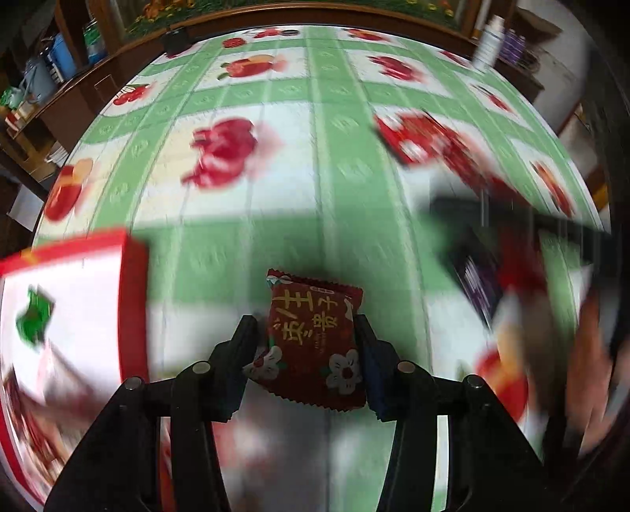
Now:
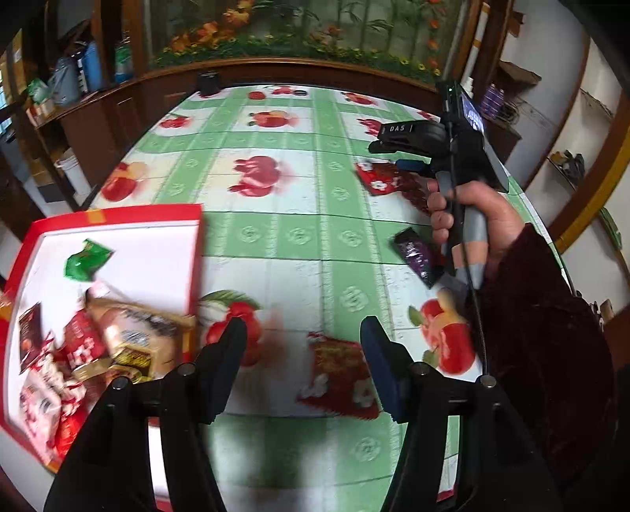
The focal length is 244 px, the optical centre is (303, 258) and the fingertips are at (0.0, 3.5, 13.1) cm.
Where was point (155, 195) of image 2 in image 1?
[95, 206]
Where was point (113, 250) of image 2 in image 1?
[54, 300]
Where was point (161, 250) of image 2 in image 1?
[94, 299]
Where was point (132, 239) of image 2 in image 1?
[70, 281]
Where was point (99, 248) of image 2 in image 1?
[42, 299]
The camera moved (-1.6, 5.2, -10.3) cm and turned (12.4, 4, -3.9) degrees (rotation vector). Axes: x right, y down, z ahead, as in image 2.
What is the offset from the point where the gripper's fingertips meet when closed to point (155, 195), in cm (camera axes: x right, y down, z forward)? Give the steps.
In image 1: (95, 206)
Lens distortion: too large to triangulate
Depth ≈ 25.9 cm
Right of the camera ≈ -18.6 cm
Down from the camera ≈ -8.0 cm
Offset = (right, down, depth) - fingertips = (-18.6, -8.0, 25.9) - (0.0, 3.5, 13.1) = (-18.6, -11.5, 12.8) cm
Would closing now pinch that exact spot? no
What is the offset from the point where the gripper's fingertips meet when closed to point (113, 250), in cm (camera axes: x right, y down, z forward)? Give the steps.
In image 1: (54, 300)
Lens distortion: too large to triangulate
Depth ≈ 19.4 cm
Right of the camera ≈ -19.4 cm
Down from the camera ≈ -0.8 cm
Offset = (right, down, depth) - fingertips = (-19.4, -0.8, 19.4) - (0.0, 3.5, 13.1) = (-19.4, -4.3, 6.3) cm
Would closing now pinch that exact spot? no
